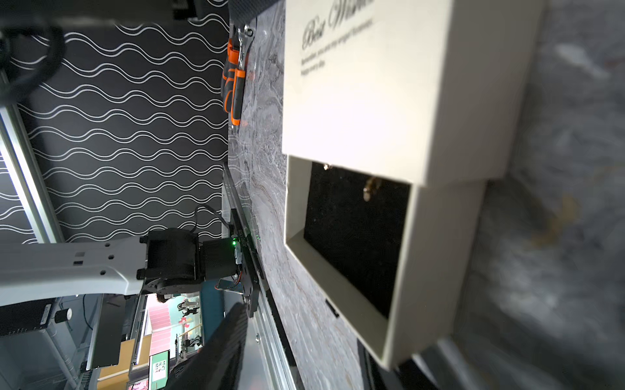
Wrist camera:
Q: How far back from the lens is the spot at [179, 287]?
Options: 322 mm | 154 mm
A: 322 mm
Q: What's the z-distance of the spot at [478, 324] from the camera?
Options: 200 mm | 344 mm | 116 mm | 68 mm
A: 68 mm
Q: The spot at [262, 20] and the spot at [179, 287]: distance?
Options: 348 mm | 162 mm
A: 348 mm
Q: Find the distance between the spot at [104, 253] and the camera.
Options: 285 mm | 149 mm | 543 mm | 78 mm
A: 285 mm
